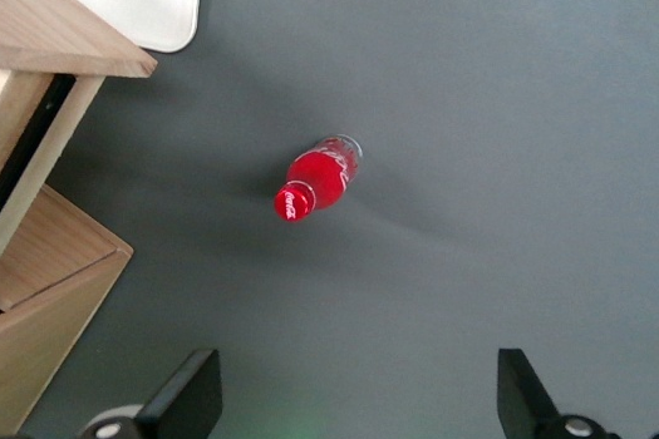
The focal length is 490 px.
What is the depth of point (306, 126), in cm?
53.7
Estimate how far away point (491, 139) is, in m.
0.521
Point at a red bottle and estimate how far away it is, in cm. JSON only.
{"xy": [320, 174], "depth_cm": 41.0}
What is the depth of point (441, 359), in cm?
59.5
